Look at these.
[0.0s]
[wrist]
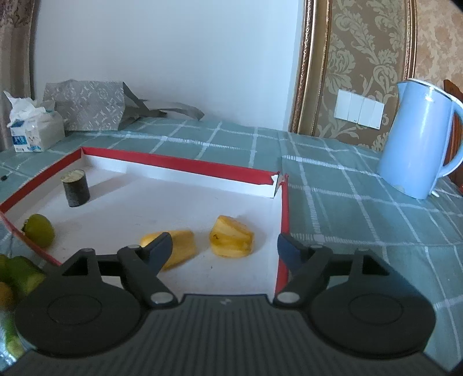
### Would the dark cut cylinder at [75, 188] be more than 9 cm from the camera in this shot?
yes

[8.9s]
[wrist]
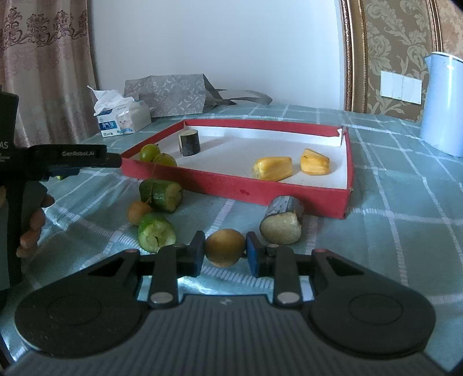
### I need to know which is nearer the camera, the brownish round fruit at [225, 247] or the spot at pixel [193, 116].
the brownish round fruit at [225, 247]

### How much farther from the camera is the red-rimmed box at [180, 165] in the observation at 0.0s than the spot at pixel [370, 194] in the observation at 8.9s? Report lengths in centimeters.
6.7 cm

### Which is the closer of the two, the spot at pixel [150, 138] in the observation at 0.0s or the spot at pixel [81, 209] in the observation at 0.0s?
the spot at pixel [81, 209] in the observation at 0.0s

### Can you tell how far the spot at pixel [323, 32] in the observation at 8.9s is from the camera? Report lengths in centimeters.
~58.2 cm

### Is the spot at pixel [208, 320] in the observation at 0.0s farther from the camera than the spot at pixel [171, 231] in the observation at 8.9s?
no

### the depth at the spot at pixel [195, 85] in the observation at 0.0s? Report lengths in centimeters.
~67.6 cm

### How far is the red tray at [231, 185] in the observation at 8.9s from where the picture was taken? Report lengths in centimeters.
~22.7 cm

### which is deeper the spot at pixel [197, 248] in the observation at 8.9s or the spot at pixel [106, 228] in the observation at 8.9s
the spot at pixel [106, 228] in the observation at 8.9s

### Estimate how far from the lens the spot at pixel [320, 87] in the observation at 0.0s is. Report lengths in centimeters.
~53.5 cm

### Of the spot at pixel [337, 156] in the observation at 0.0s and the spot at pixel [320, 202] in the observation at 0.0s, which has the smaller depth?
the spot at pixel [320, 202] in the observation at 0.0s

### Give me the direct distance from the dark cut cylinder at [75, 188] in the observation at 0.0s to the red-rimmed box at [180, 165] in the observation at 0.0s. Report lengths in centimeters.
~14.1 cm

